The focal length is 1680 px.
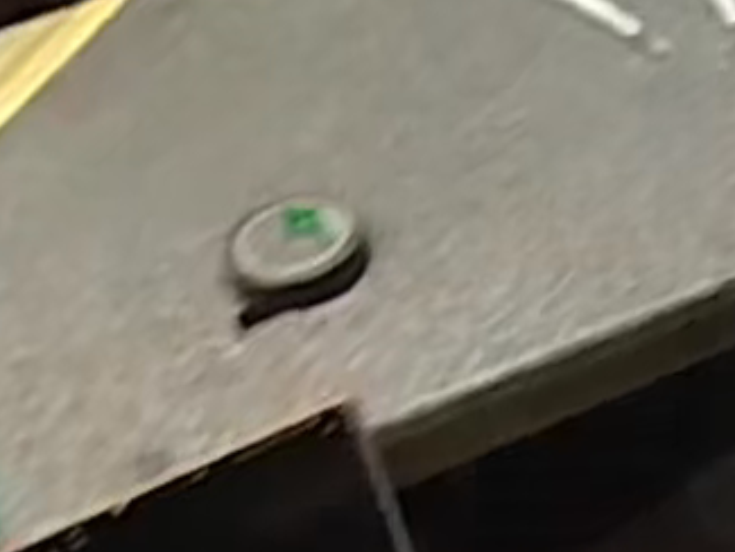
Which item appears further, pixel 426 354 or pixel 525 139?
pixel 525 139

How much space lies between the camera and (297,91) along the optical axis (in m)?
0.860

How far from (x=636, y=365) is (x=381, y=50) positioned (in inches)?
10.07

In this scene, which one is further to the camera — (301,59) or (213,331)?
(301,59)

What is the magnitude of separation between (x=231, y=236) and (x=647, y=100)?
0.220 meters

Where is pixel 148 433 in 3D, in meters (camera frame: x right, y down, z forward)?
(-0.089, 0.064, 0.696)

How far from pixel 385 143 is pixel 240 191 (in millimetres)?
73

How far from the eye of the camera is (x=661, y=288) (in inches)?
27.73

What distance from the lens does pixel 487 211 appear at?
0.769 meters

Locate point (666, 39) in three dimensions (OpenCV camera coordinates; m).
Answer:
(0.152, -0.121, 0.852)

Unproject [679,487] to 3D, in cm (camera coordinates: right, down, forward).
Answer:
(20.4, 13.9, 108.4)

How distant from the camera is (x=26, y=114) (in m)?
0.930

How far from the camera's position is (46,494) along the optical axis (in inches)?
26.47

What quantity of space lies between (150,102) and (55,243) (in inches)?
4.00

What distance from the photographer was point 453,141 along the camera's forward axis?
81.1 cm

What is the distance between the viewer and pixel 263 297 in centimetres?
73.1

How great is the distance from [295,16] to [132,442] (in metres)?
0.303

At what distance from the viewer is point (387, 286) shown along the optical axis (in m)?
0.736

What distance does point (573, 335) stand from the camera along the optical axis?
2.275 feet

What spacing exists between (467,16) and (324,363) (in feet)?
0.873

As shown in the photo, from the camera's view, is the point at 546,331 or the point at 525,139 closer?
the point at 546,331
